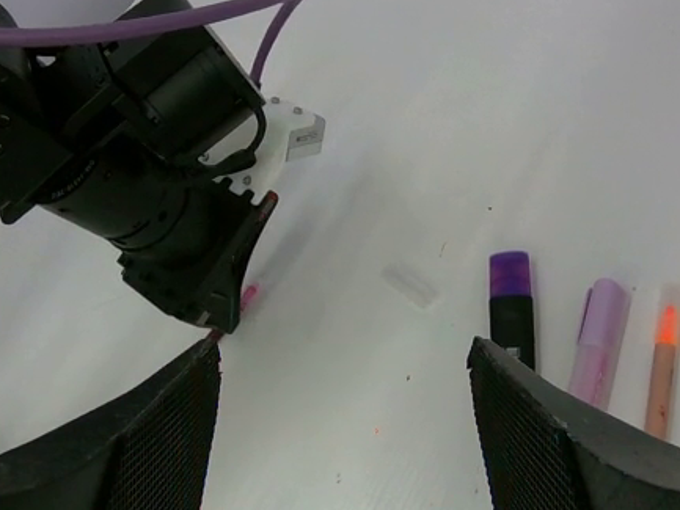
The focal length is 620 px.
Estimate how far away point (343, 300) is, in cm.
44.7
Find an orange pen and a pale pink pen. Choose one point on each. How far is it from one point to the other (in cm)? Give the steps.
Orange pen: at (672, 295), depth: about 37.1 cm
Pale pink pen: at (602, 327), depth: about 35.9 cm
Offset across the image: about 5.2 cm
Depth offset = 37.1 - 35.9 = 1.2 cm
Straight-line distance = sqrt(offset across the image^2 + depth offset^2) = sqrt(5.2^2 + 1.2^2) = 5.3 cm
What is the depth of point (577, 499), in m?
0.081
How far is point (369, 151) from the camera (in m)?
0.506
